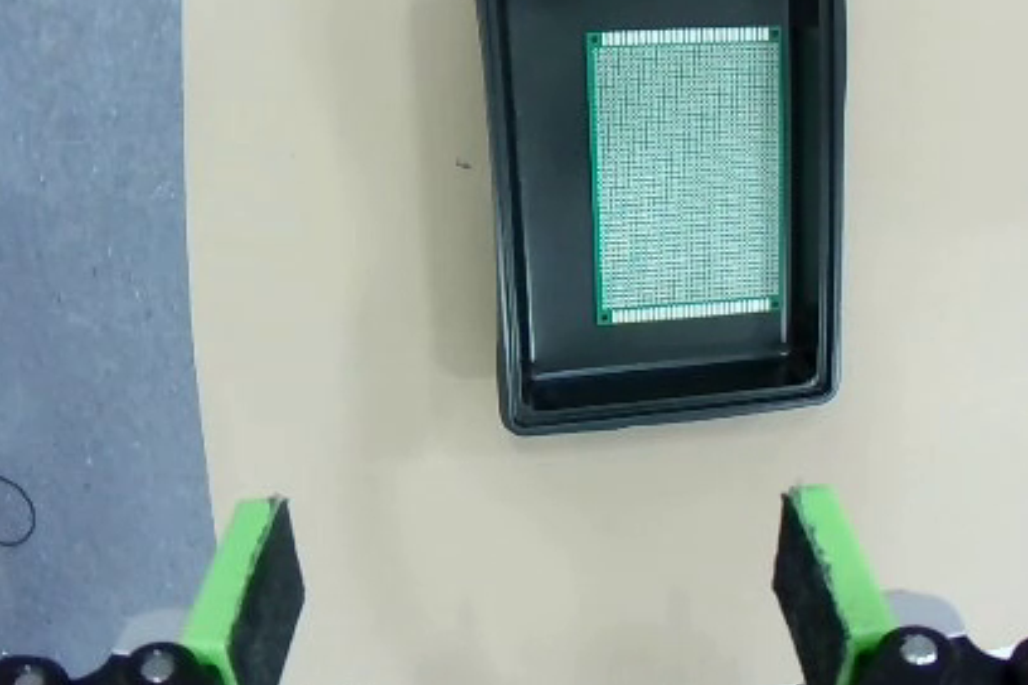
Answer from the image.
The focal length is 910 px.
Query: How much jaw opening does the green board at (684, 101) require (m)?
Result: Approx. 0.079 metres.
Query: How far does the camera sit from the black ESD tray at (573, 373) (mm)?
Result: Approx. 375 millimetres.
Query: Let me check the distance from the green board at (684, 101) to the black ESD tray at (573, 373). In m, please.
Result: Approx. 0.121 metres.
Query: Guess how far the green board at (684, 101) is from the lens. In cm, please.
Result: Approx. 35.3 centimetres.
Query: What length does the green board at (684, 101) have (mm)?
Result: Approx. 119 millimetres.
